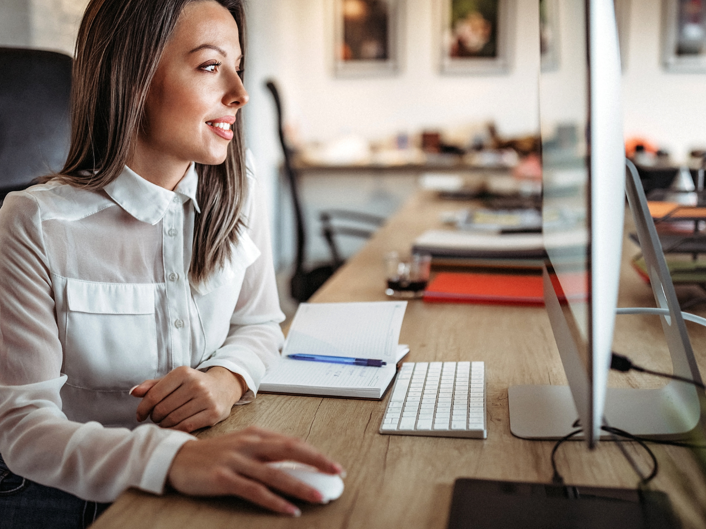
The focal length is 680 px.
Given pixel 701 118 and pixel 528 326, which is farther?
pixel 701 118

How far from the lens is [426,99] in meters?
5.24

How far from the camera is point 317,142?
5.36 metres

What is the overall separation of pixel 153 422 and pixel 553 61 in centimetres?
66

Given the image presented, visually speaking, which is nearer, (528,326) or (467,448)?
(467,448)

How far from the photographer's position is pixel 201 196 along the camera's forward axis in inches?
41.7

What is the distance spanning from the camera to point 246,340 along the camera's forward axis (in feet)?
3.35

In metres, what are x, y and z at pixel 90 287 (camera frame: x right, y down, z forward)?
(-0.35, 0.03, 0.91)

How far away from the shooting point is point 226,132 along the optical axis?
1009 mm

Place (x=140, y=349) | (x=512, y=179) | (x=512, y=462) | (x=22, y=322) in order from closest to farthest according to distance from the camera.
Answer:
(x=512, y=462), (x=22, y=322), (x=140, y=349), (x=512, y=179)

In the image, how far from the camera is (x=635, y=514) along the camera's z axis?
57 cm

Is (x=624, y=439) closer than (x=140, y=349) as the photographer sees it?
Yes

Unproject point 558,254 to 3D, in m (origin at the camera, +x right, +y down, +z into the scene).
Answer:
(0.24, -0.01, 0.79)

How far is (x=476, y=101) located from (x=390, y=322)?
14.6ft

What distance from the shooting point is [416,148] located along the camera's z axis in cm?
521

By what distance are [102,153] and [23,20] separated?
1.29 metres

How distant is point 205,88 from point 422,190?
2.72m

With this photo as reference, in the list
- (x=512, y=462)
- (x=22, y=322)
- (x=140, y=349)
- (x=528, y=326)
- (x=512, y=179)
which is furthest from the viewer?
(x=512, y=179)

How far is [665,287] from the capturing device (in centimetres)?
83

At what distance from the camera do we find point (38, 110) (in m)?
1.12

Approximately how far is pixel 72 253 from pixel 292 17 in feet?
15.1

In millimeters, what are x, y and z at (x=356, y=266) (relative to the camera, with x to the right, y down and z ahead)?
(8, 6, 1710)

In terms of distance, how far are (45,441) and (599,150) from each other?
1.98 ft
